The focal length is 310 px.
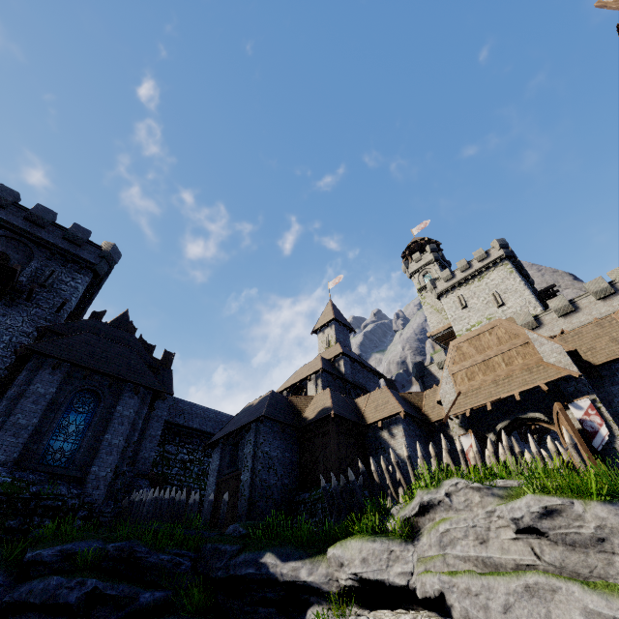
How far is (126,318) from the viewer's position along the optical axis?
3641cm

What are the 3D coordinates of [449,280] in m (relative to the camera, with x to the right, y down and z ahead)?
(20.50, -4.33, 45.41)

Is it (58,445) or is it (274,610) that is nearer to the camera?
(274,610)

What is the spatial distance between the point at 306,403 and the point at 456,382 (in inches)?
416

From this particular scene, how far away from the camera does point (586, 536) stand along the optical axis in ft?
20.5

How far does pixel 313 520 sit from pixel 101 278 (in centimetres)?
2631

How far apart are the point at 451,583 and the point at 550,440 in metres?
5.80

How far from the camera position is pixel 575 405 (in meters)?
13.1

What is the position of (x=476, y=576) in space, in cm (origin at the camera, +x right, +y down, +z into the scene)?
(351, 562, 651)

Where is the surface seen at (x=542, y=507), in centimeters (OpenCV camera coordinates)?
(505, 429, 672)

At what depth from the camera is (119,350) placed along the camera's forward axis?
765 inches

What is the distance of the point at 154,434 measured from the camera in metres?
22.7

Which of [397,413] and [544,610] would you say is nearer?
[544,610]

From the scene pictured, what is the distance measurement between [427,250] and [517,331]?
137ft

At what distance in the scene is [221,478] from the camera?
19.5 m

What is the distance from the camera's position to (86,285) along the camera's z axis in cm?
2550

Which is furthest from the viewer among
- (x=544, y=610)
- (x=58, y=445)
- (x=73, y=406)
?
(x=73, y=406)

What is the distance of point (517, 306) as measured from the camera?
3697 centimetres

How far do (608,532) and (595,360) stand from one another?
1295 cm

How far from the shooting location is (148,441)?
2220cm

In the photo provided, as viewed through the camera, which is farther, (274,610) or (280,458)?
(280,458)

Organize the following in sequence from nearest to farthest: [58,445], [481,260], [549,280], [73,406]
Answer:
[58,445]
[73,406]
[481,260]
[549,280]

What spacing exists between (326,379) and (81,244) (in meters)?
23.1
